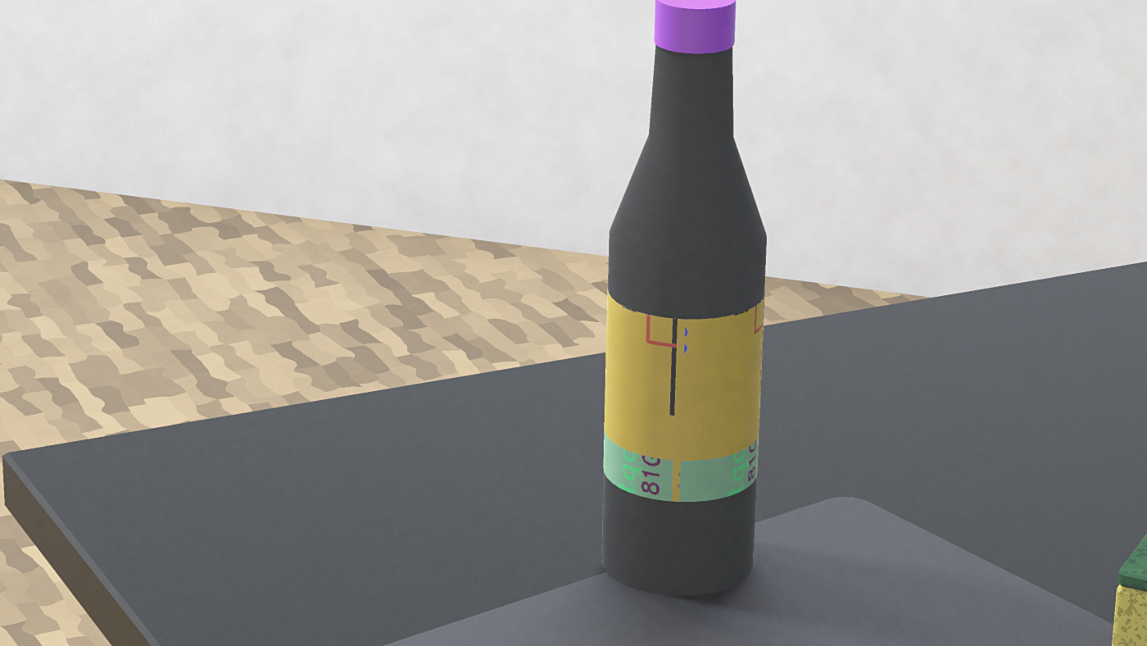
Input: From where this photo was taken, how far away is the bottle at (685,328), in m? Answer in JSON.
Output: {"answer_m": 1.24}
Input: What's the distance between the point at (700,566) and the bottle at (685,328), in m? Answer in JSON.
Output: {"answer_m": 0.10}
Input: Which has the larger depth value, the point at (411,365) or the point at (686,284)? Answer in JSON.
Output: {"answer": "point at (411,365)"}
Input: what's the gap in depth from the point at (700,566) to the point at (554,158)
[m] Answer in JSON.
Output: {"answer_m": 2.73}
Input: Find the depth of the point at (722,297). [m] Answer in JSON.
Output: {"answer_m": 1.24}
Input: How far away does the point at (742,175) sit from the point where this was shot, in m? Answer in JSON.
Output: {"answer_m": 1.24}
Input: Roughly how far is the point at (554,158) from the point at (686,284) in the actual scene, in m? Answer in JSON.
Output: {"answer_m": 2.78}
